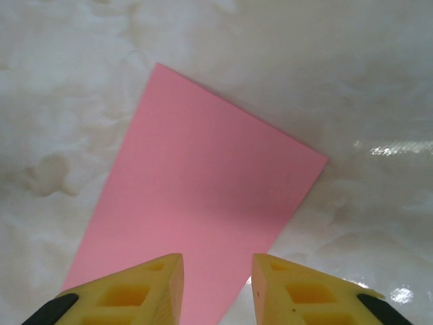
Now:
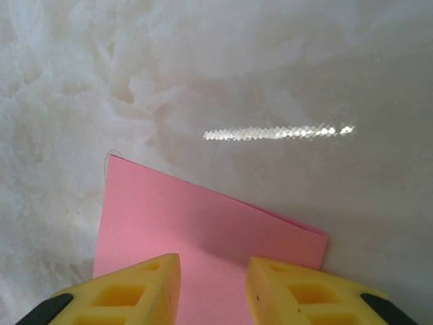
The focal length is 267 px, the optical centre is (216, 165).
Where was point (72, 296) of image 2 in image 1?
on the gripper
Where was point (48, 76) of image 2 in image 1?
out of view
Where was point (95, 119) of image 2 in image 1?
[70, 21]
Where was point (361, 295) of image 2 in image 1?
on the gripper
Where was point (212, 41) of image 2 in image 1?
out of view
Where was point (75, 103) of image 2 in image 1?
[51, 9]
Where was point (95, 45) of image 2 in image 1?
out of view
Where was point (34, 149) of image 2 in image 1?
out of view
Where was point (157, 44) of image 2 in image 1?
out of view
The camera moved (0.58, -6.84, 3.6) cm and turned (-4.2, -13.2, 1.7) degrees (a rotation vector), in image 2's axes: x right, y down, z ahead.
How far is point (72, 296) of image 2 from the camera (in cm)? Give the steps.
In image 1: it moves with the camera, so can't triangulate
Depth by eye ~ 6.3 cm
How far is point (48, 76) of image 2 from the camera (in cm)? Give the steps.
In image 1: out of view, so can't triangulate
Depth by eye ~ 13.1 cm
